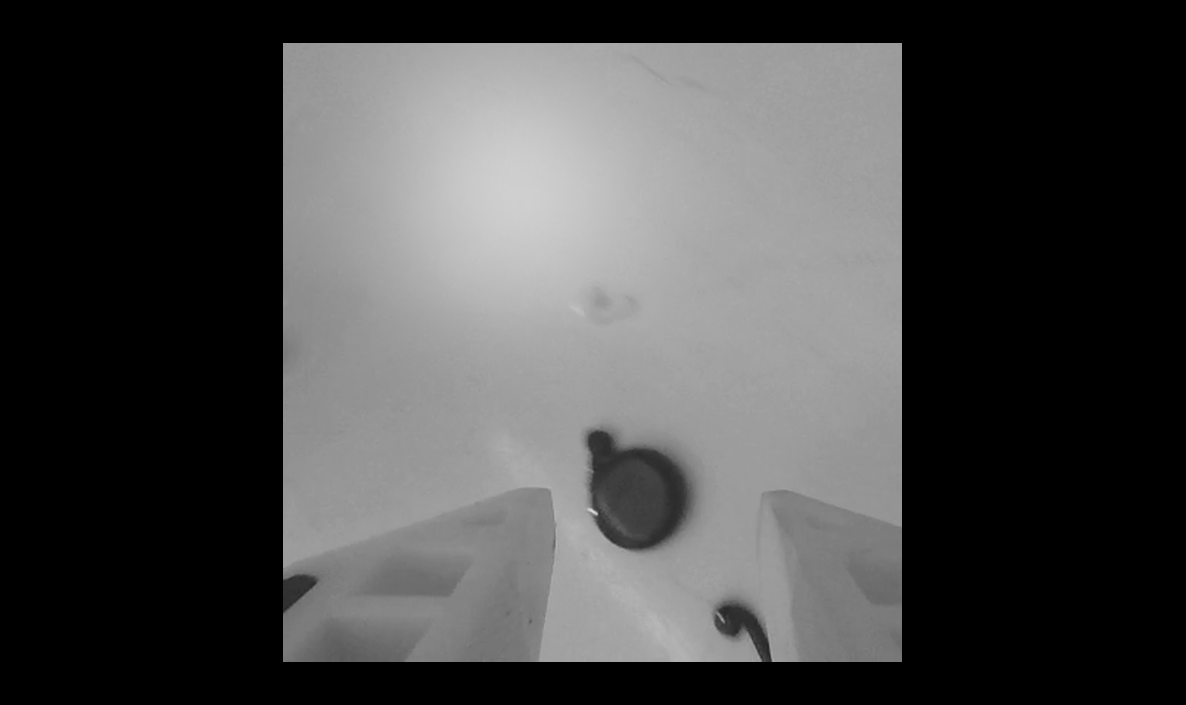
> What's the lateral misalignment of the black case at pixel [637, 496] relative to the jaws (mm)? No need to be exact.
left by 8 millimeters
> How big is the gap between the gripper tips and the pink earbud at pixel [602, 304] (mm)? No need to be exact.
roughly 230 millimeters
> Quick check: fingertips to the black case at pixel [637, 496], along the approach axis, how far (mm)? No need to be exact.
roughly 138 millimeters
